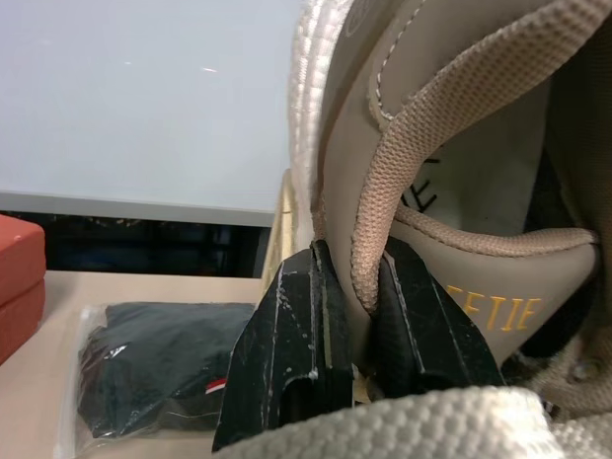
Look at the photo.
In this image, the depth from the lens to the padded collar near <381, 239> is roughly seven centimetres.
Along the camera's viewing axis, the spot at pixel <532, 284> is nine centimetres out.
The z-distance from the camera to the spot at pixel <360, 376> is seven centimetres.
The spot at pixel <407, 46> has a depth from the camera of six centimetres.
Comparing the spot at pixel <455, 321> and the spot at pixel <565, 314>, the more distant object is the spot at pixel <565, 314>.
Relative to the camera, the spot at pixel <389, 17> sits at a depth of six centimetres.
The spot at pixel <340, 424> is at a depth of five centimetres.
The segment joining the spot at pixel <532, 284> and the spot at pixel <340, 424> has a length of six centimetres.
